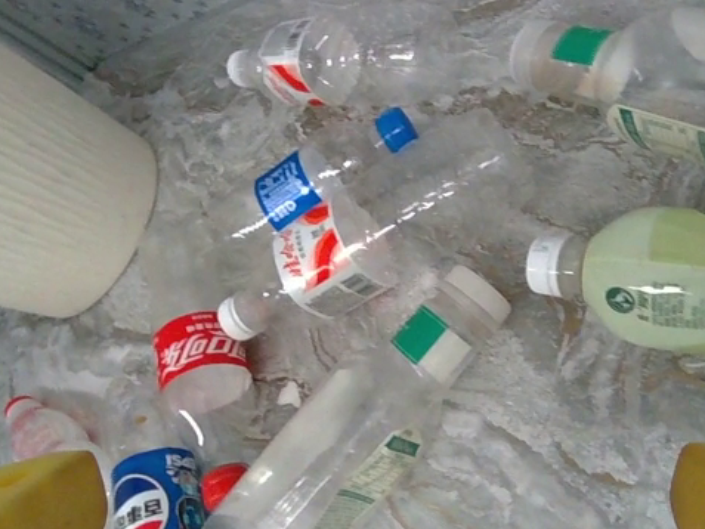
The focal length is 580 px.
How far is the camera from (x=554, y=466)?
0.284 metres

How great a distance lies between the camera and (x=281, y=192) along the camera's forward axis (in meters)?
0.394

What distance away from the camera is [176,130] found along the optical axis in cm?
62.9

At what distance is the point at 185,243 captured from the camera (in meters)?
0.528

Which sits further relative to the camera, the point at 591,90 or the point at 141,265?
the point at 141,265

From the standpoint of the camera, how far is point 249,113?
21.92 inches

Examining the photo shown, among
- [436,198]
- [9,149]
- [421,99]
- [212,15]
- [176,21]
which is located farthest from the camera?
[176,21]

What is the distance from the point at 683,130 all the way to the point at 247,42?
0.473 m

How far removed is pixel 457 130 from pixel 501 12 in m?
0.147

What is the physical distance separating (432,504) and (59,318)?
1.562 ft

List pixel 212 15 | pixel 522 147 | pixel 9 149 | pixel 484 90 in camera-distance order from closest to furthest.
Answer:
pixel 522 147
pixel 484 90
pixel 9 149
pixel 212 15

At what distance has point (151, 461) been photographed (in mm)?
390

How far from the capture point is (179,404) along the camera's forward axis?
15.26 inches

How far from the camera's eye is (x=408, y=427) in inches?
11.57

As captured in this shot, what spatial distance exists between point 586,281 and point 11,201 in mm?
438

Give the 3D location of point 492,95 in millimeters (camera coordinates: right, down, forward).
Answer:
(96, -115, 387)

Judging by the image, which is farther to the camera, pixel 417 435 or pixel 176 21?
pixel 176 21

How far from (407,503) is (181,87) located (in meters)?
0.521

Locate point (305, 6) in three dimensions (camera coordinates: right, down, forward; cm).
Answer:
(-4.6, -25.3, 56.4)

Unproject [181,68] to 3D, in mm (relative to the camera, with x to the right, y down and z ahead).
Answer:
(-198, -227, 675)

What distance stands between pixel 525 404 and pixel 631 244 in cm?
10.9

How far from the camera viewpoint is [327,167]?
0.387 m

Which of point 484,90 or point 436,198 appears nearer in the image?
point 436,198
